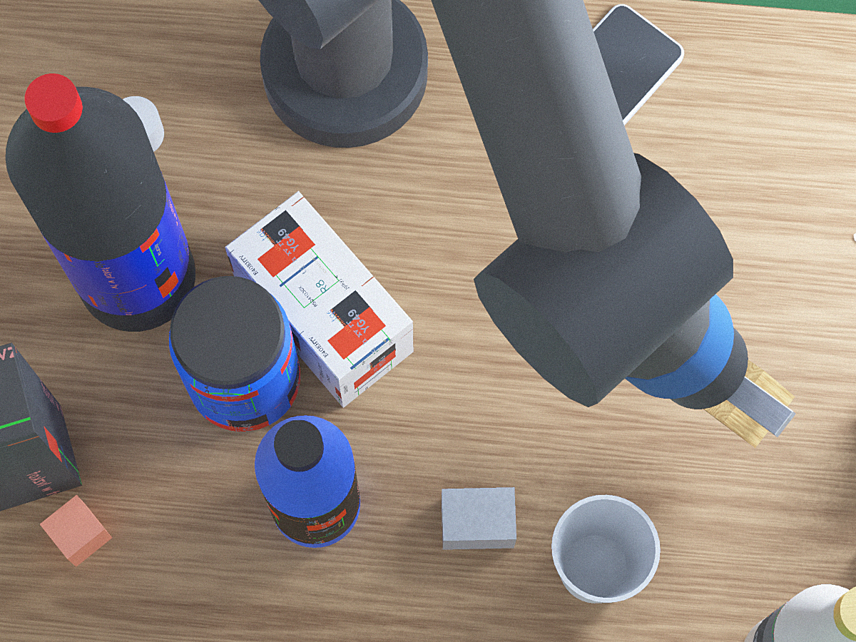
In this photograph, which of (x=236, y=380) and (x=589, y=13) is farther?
(x=589, y=13)

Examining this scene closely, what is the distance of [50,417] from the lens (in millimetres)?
1173

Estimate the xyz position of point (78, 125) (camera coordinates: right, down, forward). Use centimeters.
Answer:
(-20.3, -11.4, 100.1)

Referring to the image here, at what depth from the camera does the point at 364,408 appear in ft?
4.11

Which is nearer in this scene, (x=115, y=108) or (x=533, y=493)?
(x=115, y=108)

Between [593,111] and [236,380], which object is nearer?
[593,111]

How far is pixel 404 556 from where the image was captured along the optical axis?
3.999 ft

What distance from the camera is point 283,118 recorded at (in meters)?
1.30

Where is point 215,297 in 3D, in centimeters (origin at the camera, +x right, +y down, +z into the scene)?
(-14.2, -1.6, 114.8)

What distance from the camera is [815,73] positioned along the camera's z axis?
1.33m

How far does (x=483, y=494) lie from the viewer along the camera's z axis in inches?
47.15

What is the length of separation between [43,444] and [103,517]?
132 millimetres

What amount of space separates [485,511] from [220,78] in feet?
1.32

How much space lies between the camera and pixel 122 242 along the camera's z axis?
1.10m

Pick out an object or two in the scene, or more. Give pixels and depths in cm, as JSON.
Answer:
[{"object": "block", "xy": [479, 518], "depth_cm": 119.2}, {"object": "bottle", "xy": [309, 481], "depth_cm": 107.8}]

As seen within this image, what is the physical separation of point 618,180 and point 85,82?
575mm

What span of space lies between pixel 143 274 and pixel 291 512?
197 millimetres

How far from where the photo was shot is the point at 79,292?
121.9 centimetres
